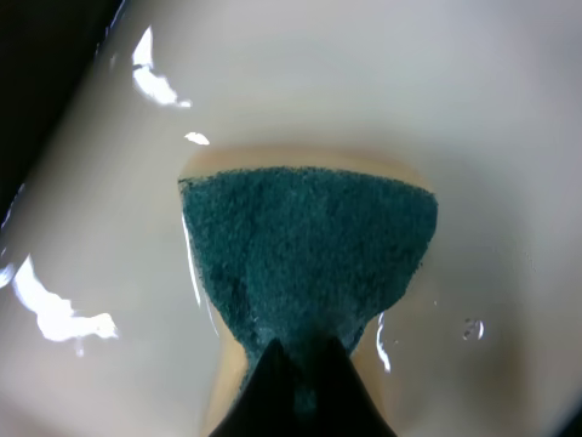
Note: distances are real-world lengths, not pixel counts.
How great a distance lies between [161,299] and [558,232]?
0.377 feet

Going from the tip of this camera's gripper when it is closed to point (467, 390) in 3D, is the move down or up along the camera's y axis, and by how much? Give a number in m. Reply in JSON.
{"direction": "down", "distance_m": 0.019}

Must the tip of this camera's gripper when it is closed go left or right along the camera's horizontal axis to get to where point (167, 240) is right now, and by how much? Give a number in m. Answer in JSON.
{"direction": "left", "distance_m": 0.037}

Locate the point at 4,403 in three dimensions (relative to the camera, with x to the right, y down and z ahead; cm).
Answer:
(-8.3, 5.3, 11.6)

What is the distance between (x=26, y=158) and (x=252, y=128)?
5.6 centimetres

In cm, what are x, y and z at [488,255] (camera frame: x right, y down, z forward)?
(5.7, 1.1, 11.1)

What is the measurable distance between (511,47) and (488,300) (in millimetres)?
70

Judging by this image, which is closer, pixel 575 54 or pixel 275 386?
pixel 275 386

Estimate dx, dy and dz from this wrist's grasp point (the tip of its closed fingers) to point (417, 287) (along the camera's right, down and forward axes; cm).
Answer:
(3.4, -1.4, 1.7)

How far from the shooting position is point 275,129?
104 millimetres

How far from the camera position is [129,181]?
106mm

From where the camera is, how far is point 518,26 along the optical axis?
0.328 feet

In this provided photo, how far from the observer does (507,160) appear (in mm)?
106

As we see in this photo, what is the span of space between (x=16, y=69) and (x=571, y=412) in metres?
0.172

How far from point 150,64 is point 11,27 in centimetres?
3.1

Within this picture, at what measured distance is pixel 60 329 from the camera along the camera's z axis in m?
0.113

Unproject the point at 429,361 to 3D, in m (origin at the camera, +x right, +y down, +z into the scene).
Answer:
(0.042, 0.043, 0.116)

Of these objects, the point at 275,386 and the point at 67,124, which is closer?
the point at 275,386

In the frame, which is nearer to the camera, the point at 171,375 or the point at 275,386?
the point at 275,386

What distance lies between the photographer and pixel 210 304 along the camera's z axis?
11.2 centimetres

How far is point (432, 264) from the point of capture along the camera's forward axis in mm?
111

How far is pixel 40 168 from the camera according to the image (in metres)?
0.103

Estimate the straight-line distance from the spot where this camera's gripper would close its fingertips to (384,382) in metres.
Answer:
0.037

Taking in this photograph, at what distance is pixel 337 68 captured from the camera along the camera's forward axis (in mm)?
101

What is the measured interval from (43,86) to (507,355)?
0.142m
